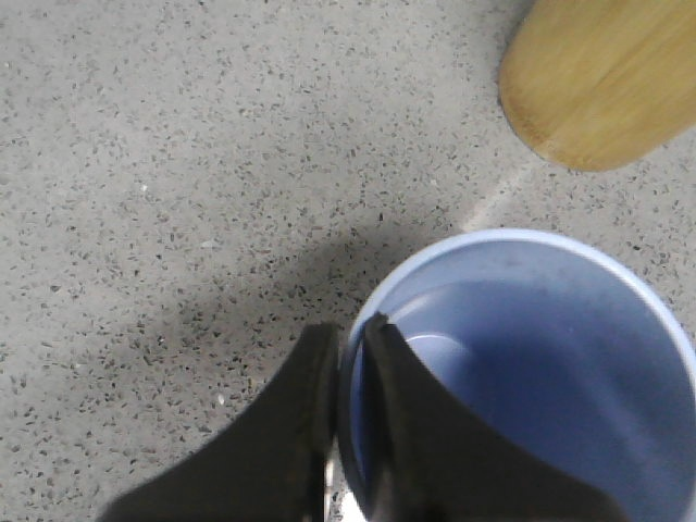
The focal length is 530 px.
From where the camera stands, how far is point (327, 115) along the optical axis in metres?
0.239

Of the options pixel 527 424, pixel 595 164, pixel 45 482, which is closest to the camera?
pixel 527 424

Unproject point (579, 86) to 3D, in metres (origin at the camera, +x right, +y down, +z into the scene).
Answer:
(0.082, -0.053, 0.190)

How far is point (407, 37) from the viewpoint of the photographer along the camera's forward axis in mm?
251

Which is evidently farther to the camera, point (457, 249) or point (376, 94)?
point (376, 94)

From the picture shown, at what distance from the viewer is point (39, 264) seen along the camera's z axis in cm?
21.4

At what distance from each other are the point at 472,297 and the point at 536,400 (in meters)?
0.036

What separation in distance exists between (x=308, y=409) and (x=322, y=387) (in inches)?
0.47

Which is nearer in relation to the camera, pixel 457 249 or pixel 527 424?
pixel 457 249

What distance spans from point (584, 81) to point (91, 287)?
7.89 inches

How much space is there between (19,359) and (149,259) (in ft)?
0.197

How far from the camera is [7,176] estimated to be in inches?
8.72

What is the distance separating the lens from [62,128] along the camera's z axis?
0.228 m

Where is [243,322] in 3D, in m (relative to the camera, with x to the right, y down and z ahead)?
(-0.043, 0.035, 0.215)

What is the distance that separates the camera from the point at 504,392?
0.580ft

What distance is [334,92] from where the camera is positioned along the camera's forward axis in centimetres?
24.2

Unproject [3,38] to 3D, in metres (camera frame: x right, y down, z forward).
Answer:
(-0.152, -0.087, 0.235)

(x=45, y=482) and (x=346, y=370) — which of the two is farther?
(x=45, y=482)

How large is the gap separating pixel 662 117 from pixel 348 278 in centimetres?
12.7

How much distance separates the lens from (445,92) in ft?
0.806

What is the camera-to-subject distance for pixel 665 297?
23.2 cm

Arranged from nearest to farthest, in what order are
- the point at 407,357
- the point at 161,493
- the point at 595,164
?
the point at 161,493, the point at 407,357, the point at 595,164

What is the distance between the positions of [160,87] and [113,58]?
0.081 ft
